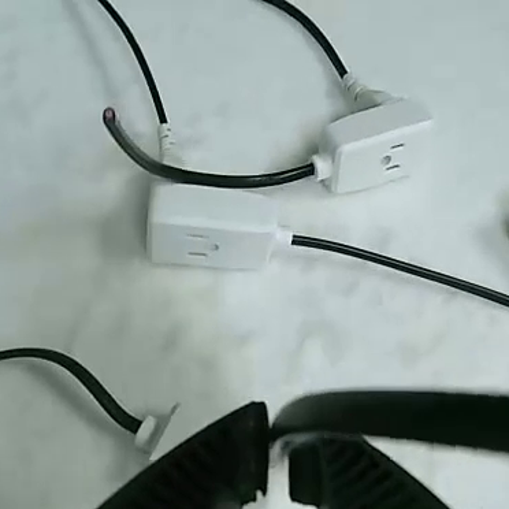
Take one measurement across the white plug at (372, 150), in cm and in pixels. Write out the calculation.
True size ≈ 4.3 cm
Edge pixels: (357, 189), (393, 97)
Apparent size = √((393 - 357)² + (189 - 97)²) = 99 px
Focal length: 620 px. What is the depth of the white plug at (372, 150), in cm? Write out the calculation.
Depth = focal length · true size / apparent size = 620 · 4.3 / 99 = 26.9 cm
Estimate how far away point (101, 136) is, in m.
0.28
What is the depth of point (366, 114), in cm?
27.0
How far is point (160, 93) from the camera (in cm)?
29.0
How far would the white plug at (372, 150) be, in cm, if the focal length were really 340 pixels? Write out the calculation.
Depth = focal length · true size / apparent size = 340 · 4.3 / 99 = 14.8 cm
